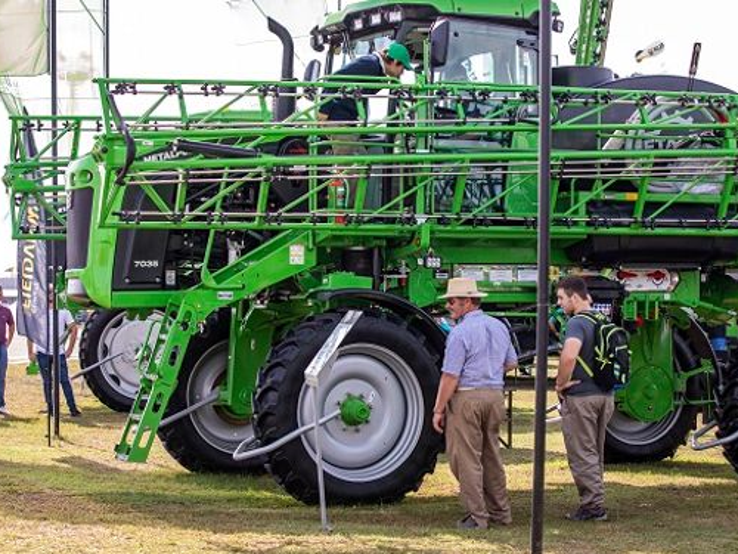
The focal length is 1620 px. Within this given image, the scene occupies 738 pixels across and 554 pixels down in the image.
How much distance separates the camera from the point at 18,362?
106ft

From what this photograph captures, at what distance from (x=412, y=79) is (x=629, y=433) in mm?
4025

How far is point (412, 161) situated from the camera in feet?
39.5

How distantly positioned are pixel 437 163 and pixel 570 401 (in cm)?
215

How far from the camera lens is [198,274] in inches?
510

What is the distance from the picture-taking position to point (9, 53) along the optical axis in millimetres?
16895

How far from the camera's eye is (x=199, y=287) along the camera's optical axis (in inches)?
476

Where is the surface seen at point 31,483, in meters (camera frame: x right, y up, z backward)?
(-2.68, -1.64, -12.89)

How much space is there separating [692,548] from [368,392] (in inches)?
112

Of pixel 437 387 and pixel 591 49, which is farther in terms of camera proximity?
pixel 591 49

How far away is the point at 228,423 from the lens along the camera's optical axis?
14240mm

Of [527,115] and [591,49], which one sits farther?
[591,49]

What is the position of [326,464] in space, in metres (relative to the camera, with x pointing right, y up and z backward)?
(-0.30, -1.36, -11.72)

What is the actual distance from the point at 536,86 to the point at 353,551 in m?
5.20

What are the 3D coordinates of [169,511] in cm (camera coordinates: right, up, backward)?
(-142, -167, -1152)

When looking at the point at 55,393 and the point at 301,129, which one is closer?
the point at 301,129

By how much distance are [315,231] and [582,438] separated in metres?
2.55

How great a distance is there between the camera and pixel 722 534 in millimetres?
10781

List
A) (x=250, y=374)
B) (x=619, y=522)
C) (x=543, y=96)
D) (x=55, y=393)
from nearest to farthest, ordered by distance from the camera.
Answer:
(x=543, y=96), (x=619, y=522), (x=250, y=374), (x=55, y=393)

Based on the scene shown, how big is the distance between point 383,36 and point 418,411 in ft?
12.7

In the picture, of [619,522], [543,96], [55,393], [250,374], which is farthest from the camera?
[55,393]

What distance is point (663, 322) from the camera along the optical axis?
14.0 meters

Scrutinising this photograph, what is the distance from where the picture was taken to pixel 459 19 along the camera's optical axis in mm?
13807
